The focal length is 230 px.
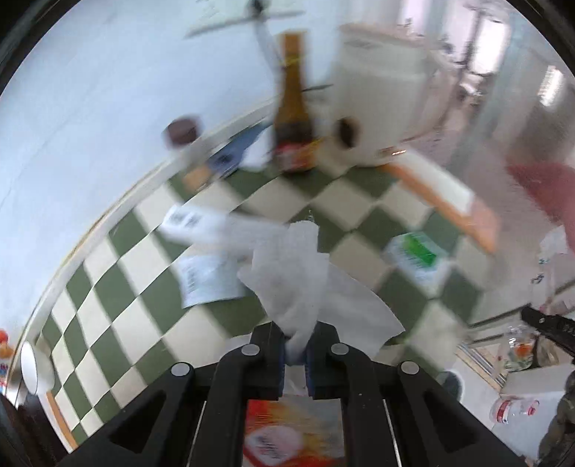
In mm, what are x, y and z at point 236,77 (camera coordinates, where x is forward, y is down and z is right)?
(374, -322, -105)

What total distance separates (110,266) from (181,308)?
0.580ft

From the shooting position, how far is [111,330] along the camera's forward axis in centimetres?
25.7

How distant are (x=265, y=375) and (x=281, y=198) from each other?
32.6 cm

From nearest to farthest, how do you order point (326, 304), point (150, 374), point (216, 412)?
point (216, 412) < point (326, 304) < point (150, 374)

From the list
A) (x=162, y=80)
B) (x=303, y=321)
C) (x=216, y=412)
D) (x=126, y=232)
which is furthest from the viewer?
(x=126, y=232)

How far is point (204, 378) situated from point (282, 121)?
0.336 m

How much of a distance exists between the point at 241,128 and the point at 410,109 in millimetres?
357

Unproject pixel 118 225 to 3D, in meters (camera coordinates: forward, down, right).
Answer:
(0.352, -0.020, -0.329)

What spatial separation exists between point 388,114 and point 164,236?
0.422 metres

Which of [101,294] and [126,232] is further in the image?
[126,232]

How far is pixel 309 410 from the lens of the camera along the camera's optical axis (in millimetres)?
212

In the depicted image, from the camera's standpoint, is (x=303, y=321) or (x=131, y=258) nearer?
(x=303, y=321)

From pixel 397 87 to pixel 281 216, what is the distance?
0.282 m

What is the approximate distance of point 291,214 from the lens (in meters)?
0.357

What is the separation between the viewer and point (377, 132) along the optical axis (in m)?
0.340

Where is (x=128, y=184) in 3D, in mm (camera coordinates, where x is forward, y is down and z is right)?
(349, -99, -304)

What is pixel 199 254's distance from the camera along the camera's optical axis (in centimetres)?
32.6

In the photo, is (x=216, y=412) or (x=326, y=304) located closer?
(x=216, y=412)

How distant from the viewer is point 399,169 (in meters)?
0.405

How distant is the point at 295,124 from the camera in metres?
0.319

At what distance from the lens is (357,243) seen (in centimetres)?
32.6

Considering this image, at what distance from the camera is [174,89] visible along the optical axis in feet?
0.990
